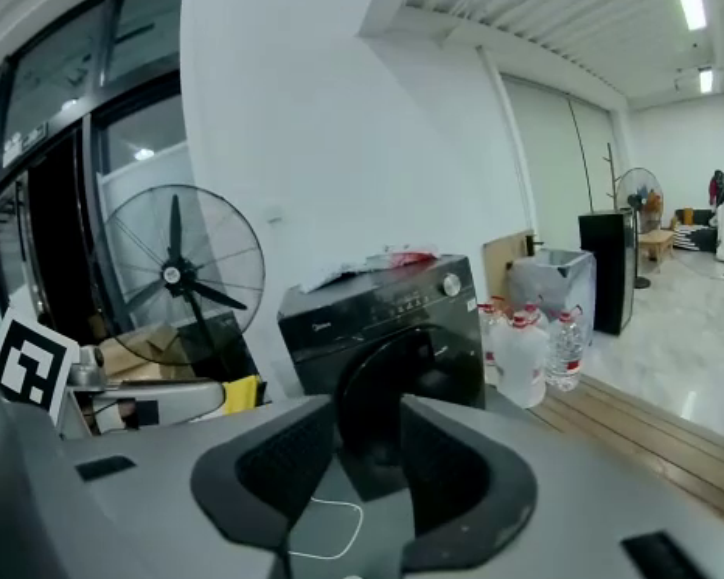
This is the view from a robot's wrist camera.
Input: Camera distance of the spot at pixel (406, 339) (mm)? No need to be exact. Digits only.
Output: 624
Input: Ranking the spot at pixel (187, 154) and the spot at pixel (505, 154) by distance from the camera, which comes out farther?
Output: spot at pixel (505, 154)
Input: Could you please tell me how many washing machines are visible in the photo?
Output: Just one
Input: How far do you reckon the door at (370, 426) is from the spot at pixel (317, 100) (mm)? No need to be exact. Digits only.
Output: 1562
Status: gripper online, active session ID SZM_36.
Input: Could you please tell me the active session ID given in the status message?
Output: The active session ID is SZM_36.
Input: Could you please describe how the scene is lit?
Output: Brightly, by indoor ceiling lights
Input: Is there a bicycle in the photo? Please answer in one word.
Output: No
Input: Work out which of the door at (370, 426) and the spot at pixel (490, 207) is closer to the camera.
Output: door at (370, 426)
